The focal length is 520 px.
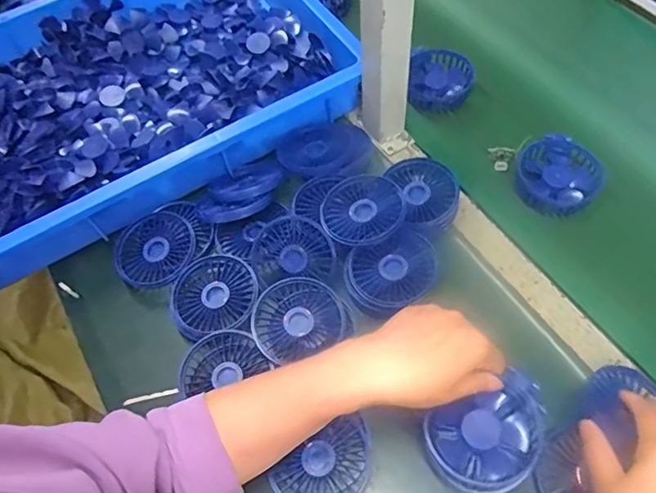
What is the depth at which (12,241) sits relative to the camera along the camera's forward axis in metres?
0.507

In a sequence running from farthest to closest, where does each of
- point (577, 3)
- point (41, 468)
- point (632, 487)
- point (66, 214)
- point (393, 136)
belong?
point (577, 3), point (393, 136), point (66, 214), point (632, 487), point (41, 468)

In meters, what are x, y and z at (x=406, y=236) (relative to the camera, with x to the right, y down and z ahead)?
(0.079, -0.010, 0.527)

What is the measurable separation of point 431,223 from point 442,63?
0.720 ft

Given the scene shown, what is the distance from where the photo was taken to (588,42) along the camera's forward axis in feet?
2.606

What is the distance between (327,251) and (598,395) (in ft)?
0.913

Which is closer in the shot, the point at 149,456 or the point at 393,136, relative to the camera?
the point at 149,456

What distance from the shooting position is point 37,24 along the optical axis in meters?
0.669

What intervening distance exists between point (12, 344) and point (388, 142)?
0.907 metres

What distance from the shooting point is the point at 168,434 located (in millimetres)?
391

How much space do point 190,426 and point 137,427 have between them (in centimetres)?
3.9

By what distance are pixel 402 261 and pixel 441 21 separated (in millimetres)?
513

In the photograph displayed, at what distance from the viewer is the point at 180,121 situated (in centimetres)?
61.1

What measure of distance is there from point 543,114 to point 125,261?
70.9cm

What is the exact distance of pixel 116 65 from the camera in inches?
26.89

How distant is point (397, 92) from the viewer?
0.573 m

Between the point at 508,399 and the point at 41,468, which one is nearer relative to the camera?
the point at 41,468

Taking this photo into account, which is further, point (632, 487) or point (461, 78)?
point (461, 78)

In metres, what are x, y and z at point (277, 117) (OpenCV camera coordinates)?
(-0.056, -0.144, 0.580)

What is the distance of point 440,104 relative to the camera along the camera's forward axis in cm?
65.9

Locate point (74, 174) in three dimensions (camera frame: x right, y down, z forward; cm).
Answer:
(-27.2, -7.7, 55.5)

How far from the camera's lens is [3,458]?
0.263 meters

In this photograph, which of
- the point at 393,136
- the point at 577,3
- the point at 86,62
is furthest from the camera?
the point at 577,3
